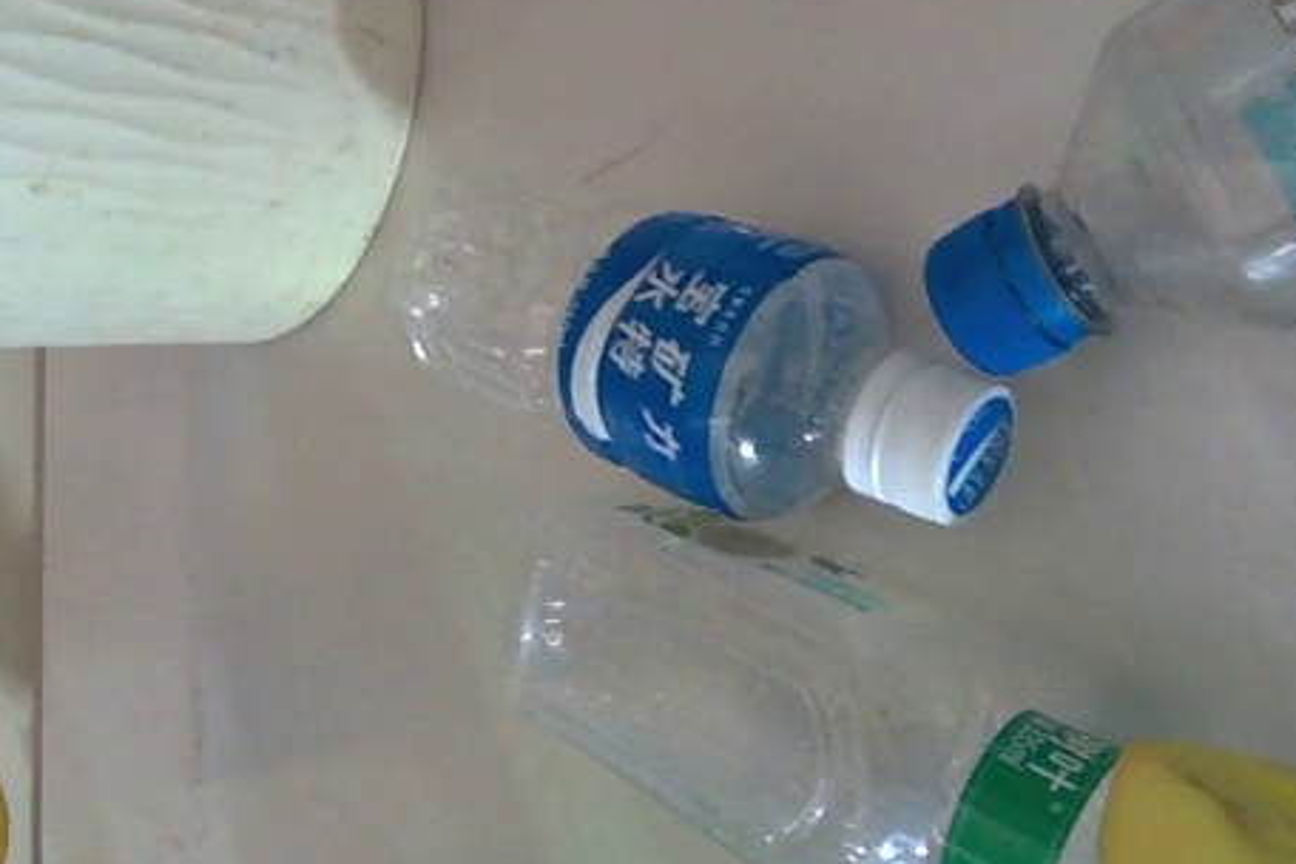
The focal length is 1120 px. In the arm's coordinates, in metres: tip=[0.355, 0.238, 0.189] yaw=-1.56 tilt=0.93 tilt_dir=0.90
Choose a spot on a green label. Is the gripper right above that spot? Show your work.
Green label: pixel (1038, 774)
Going straight down, the gripper lands at: (1204, 609)
Gap right in the picture ≈ -0.015 m
Gap up in the picture ≈ -0.027 m
Picture right, in the arm's axes = (cos(yaw), sin(yaw)) = (cos(-1.56), sin(-1.56)) = (0.011, -1.000)
Picture up, in the arm's axes = (-sin(yaw), cos(yaw)) = (1.000, 0.011)
Move = gap right × picture right + gap up × picture up = -0.015 × (0.011, -1.000) + (-0.027) × (1.000, 0.011) = (-0.027, 0.015) m
Target = tip + move = (0.355, 0.238) + (-0.027, 0.015) = (0.328, 0.253) m
Distance to move = √((-0.027)² + 0.015²) = 0.031 m
Lined up (within 0.02 m)? 0.031 ≥ 0.02, so no
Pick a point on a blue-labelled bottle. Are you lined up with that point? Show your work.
Blue-labelled bottle: pixel (1260, 157)
Going straight down, the gripper lands at: (1204, 609)
Gap right in the picture ≈ 0.025 m
Gap up in the picture ≈ 0.073 m
Picture right, in the arm's axes = (cos(yaw), sin(yaw)) = (cos(-1.56), sin(-1.56)) = (0.011, -1.000)
Picture up, in the arm's axes = (-sin(yaw), cos(yaw)) = (1.000, 0.011)
Move = gap right × picture right + gap up × picture up = 0.025 × (0.011, -1.000) + 0.073 × (1.000, 0.011) = (0.073, -0.024) m
Target = tip + move = (0.355, 0.238) + (0.073, -0.024) = (0.428, 0.214) m
Distance to move = √(0.073² + (-0.024)²) = 0.077 m
Lined up (within 0.02 m)? 0.077 ≥ 0.02, so no
